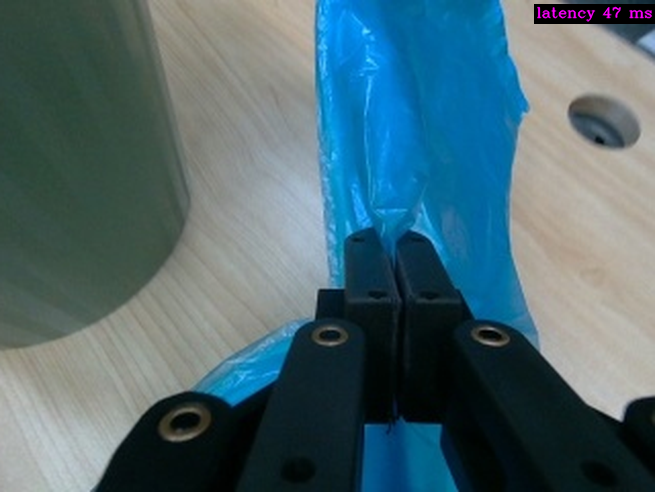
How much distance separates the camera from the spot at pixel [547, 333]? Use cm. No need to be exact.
~23 centimeters.

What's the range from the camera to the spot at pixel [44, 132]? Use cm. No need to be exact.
~13 centimeters.

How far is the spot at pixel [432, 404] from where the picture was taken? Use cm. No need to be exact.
~8 centimeters.

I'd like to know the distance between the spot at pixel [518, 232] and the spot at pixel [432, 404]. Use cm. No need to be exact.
~20 centimeters.

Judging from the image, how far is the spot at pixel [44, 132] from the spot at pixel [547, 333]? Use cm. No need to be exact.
~24 centimeters.

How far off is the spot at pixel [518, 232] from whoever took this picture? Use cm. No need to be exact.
~26 centimeters.

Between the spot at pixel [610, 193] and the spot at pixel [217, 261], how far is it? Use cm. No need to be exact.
~24 centimeters.

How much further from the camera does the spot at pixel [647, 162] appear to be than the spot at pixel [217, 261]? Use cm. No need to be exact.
~4 centimeters.

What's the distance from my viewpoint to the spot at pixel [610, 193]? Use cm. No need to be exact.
~27 centimeters.

